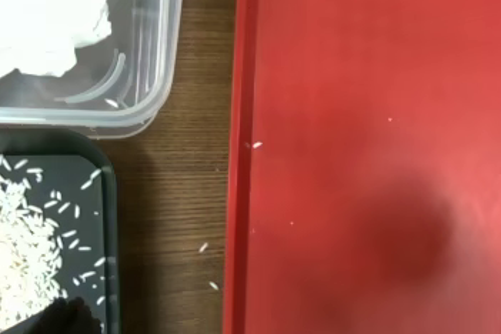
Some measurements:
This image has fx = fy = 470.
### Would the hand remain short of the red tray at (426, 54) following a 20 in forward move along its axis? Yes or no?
no

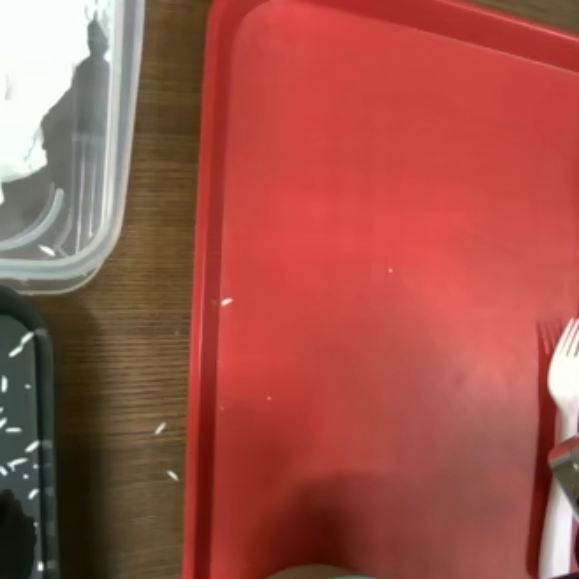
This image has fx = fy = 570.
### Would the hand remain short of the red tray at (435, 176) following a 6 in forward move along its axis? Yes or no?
yes

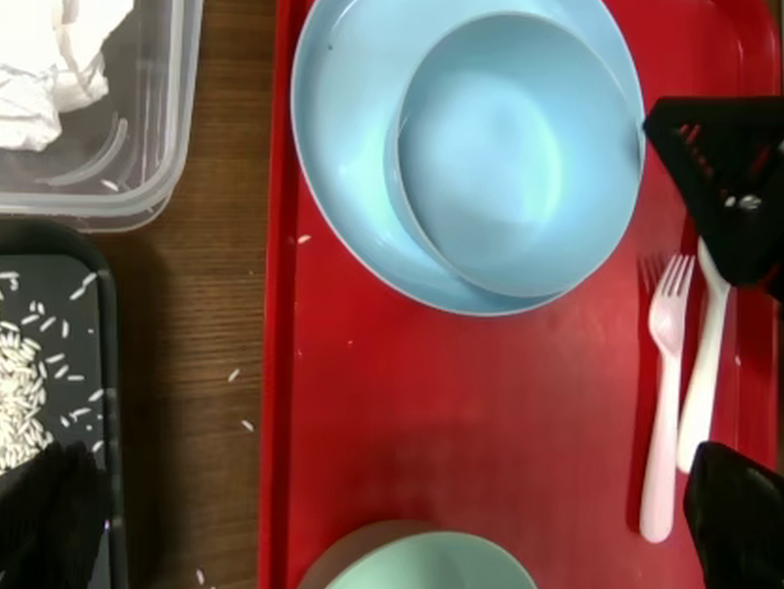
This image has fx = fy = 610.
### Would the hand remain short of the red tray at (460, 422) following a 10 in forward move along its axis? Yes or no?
no

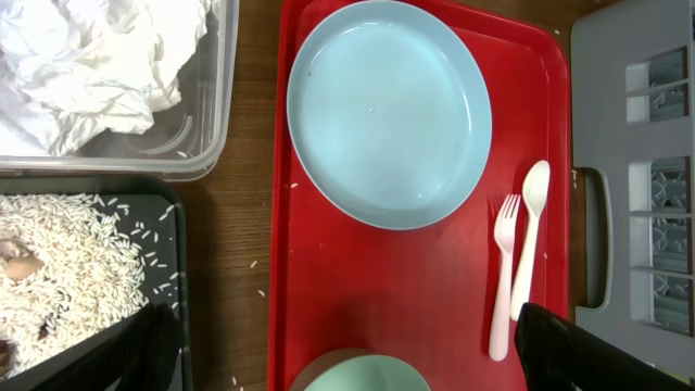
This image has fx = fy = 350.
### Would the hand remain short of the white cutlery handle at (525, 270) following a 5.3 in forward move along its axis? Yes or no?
yes

